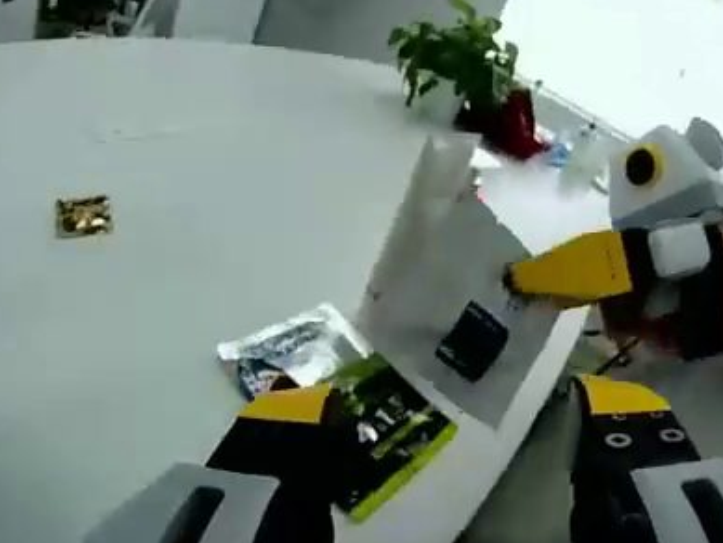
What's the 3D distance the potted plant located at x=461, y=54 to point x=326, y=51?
It comes to 246.4 cm.
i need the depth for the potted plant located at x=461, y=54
The depth is 86.3 cm.
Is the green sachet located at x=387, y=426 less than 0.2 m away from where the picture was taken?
no
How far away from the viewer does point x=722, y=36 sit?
Depth: 116.0 cm.
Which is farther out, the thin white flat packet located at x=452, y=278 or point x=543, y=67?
Point x=543, y=67, by depth.
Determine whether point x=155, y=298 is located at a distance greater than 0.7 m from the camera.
no
